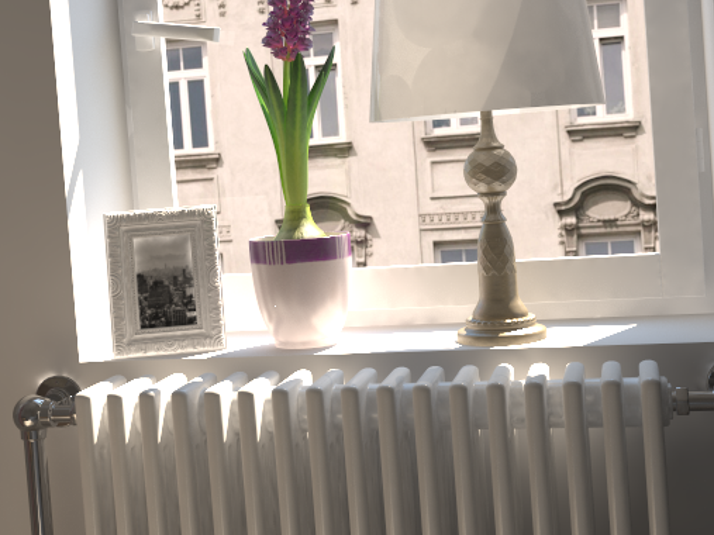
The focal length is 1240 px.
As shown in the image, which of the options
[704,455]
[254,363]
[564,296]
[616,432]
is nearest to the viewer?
[616,432]

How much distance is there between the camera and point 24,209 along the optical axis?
1.88 metres

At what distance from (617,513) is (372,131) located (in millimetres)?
743

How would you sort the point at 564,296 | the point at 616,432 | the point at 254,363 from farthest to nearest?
the point at 564,296 > the point at 254,363 > the point at 616,432

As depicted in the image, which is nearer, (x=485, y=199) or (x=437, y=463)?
(x=437, y=463)

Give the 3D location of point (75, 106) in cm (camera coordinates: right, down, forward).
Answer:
(-44, -25, 191)

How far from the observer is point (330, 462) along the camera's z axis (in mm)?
1672

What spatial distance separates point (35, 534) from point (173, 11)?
873 millimetres

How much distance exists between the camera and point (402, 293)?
2.02 m

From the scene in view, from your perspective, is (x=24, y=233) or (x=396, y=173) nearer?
(x=24, y=233)

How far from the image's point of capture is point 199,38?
200 centimetres

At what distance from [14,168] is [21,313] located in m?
0.22

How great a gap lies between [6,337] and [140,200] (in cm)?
34

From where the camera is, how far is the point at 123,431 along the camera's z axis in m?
1.71

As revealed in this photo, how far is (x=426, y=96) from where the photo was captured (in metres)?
1.67

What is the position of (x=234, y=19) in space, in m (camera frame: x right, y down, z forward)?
(-0.20, -0.41, 2.04)

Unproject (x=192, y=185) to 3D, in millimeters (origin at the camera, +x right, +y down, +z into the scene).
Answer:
(-279, -140, 2090)

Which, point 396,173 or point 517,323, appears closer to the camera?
point 517,323

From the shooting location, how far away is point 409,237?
6.64ft

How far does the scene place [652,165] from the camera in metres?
1.93

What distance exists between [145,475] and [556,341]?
606 millimetres

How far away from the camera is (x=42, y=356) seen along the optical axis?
190 cm

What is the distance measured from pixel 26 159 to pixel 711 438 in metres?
1.07
